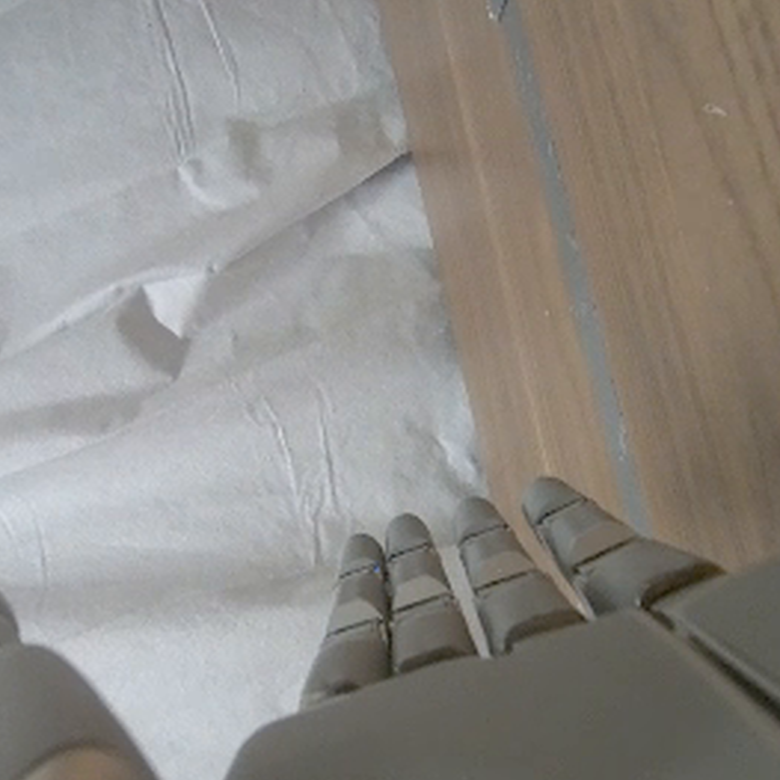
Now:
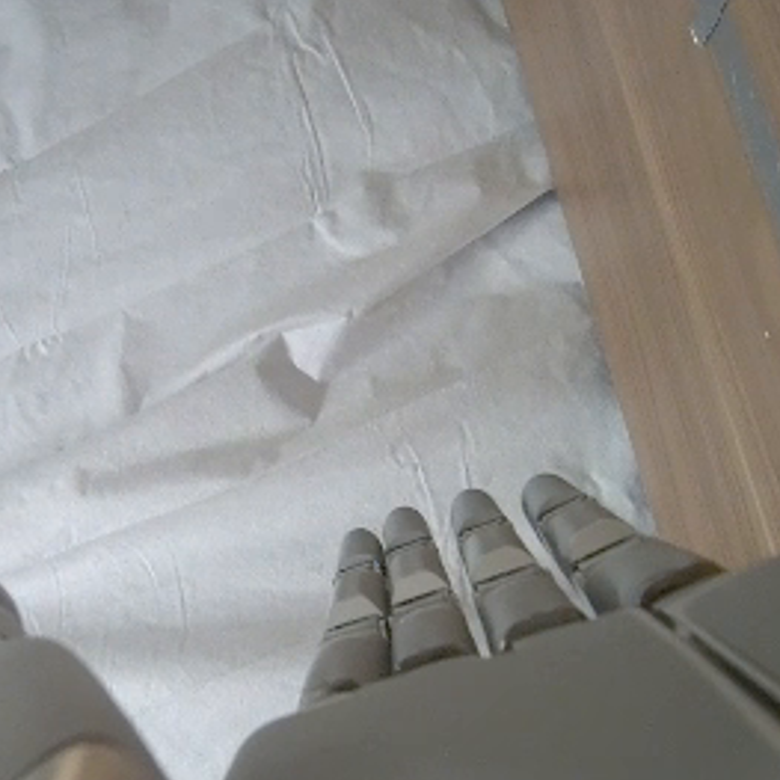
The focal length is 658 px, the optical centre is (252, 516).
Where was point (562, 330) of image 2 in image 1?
[414, 295]
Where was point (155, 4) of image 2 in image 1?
out of view
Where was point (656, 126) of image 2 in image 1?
[473, 98]
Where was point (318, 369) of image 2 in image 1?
[180, 324]
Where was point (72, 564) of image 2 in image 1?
out of view
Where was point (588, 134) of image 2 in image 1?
[430, 100]
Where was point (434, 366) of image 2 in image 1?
[293, 326]
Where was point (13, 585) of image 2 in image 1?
out of view
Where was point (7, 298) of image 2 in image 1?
out of view
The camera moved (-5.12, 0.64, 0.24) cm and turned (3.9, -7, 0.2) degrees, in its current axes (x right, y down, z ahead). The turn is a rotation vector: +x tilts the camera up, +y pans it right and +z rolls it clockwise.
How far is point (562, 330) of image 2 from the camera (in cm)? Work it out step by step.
In image 1: (414, 295)
Lens distortion: small, but non-square pixels can throw off triangulation
Depth ≈ 53.4 cm
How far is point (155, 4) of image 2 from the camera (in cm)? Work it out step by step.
In image 1: out of view, so can't triangulate
Depth ≈ 67.5 cm
